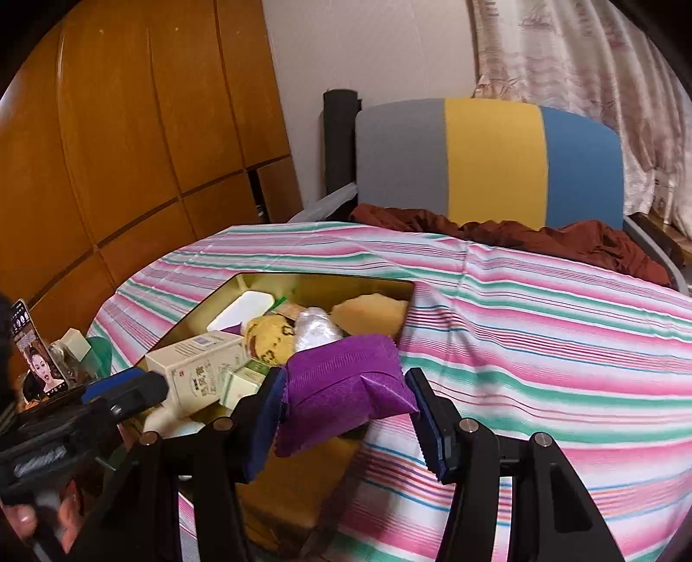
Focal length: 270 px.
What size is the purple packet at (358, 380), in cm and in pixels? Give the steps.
True size ≈ 5.0 cm
Endpoints: (286, 406), (401, 366)
Apparent size = √((401 - 286)² + (406 - 366)²) = 122 px
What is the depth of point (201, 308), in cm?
32.8
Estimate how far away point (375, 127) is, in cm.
87.9
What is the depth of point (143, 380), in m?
0.112
